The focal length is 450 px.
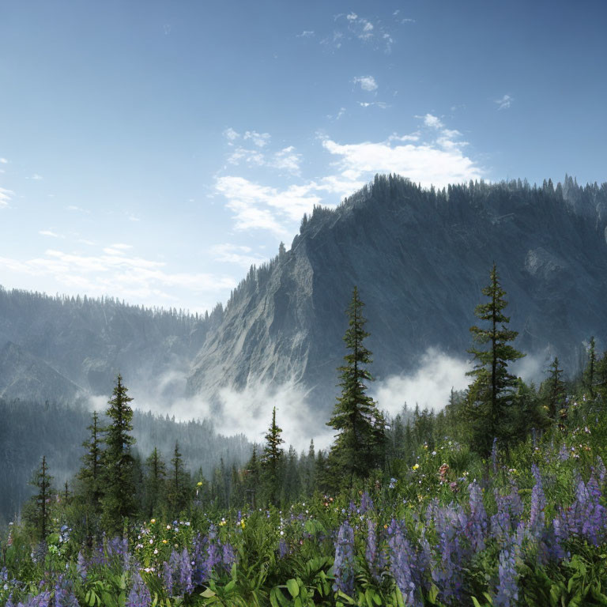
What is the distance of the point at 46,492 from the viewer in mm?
43125

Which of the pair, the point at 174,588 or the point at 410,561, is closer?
the point at 410,561

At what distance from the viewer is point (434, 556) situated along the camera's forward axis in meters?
3.31

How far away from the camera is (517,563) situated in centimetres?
288

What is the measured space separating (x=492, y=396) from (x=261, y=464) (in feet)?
78.3

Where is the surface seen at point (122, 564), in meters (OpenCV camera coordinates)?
(-2.21, 3.18, 5.45)

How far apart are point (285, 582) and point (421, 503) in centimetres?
227

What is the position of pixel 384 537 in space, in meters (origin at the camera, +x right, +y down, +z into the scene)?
(0.75, 2.17, 4.15)

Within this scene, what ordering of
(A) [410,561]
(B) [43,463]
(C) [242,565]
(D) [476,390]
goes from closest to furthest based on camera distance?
(A) [410,561] < (C) [242,565] < (D) [476,390] < (B) [43,463]

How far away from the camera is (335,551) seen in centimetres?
394

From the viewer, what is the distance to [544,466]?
6586mm

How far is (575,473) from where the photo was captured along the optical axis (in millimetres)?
4758

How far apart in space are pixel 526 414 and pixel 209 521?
28.7 meters

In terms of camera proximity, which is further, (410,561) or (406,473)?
(406,473)

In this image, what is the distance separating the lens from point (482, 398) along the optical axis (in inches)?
771

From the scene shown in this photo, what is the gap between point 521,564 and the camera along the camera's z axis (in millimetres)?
2877

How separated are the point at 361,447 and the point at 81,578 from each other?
22967 millimetres

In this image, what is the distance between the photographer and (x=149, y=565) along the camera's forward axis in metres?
4.88

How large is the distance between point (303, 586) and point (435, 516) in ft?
4.08

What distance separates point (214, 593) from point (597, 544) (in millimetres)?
3148

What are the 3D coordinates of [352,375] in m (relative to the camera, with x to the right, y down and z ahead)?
(2.97, 4.35, 26.91)

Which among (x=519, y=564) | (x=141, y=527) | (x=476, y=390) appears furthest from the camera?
(x=476, y=390)
